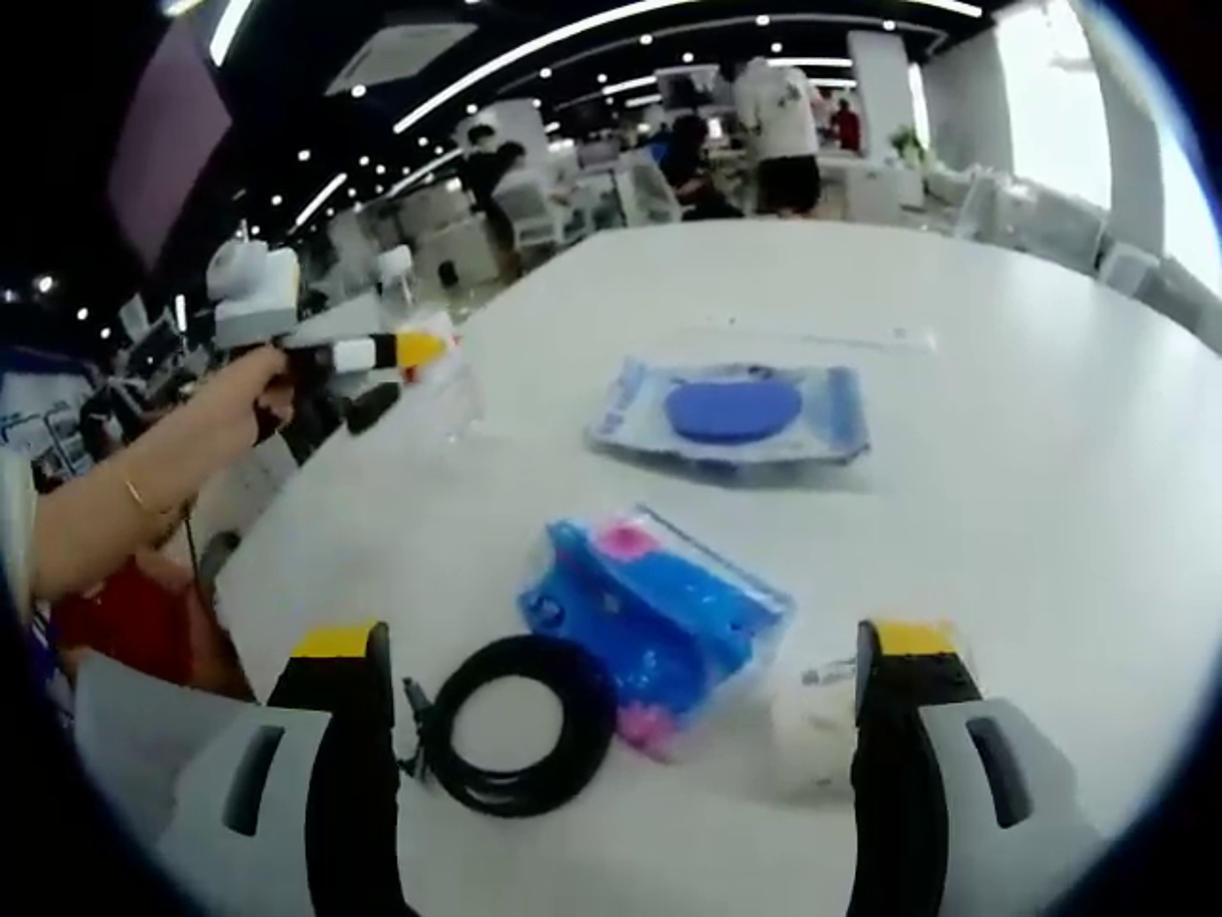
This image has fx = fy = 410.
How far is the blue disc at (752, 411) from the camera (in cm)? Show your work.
Physical span ≈ 10.2 cm
Edges: (667, 415), (799, 410)
Span in pixels = sqrt((799 - 667)^2 + (415 - 410)^2) = 132 px
Depth = focal length * physical span / span in pixels = 410 * 10.2 / 132 = 31.7 cm
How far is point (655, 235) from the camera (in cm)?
84.3
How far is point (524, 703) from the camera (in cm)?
18.3
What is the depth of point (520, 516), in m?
0.29
